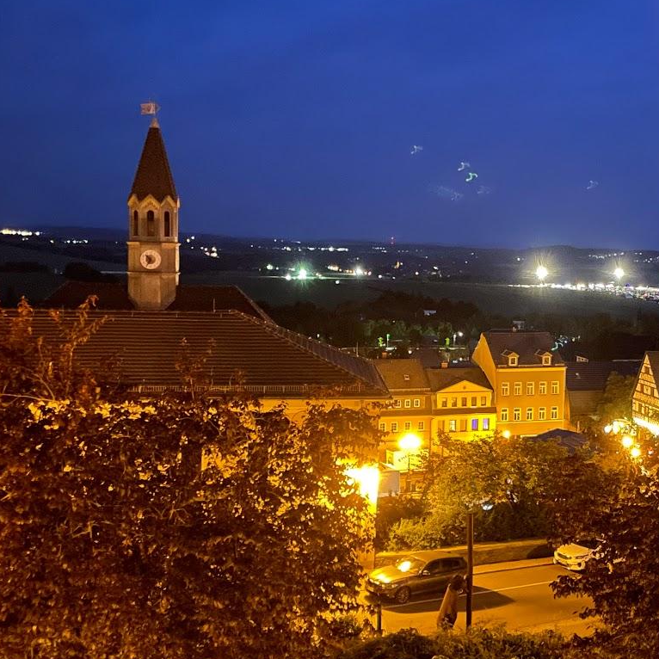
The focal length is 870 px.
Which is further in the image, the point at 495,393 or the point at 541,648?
the point at 495,393

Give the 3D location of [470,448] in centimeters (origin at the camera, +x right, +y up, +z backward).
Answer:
(454, -385, -2773)

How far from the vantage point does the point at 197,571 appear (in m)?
8.37

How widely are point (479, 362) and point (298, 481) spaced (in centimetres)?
5450

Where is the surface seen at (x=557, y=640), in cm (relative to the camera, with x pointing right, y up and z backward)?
(374, -511, -1410)

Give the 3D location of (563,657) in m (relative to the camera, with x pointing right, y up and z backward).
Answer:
(3.41, -4.79, -12.53)

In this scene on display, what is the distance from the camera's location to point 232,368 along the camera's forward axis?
21.0m

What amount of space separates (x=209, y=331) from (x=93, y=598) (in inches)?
585

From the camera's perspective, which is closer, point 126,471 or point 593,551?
point 126,471

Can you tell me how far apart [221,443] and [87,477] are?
139 centimetres

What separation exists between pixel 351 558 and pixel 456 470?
17476mm

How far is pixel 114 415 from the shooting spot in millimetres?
8684

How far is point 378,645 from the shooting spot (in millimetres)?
13790

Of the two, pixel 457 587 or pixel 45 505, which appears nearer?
pixel 45 505

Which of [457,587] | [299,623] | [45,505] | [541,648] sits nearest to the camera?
[45,505]

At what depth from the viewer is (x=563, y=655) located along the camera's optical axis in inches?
501

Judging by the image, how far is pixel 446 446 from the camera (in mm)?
29263

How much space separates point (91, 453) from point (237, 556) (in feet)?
5.61

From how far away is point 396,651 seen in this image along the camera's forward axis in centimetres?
1348

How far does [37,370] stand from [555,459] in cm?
2108

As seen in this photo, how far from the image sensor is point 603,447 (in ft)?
85.1

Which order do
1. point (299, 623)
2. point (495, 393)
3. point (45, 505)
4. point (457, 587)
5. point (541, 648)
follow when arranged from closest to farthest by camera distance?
1. point (45, 505)
2. point (299, 623)
3. point (541, 648)
4. point (457, 587)
5. point (495, 393)

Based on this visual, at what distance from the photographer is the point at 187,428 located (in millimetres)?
8845
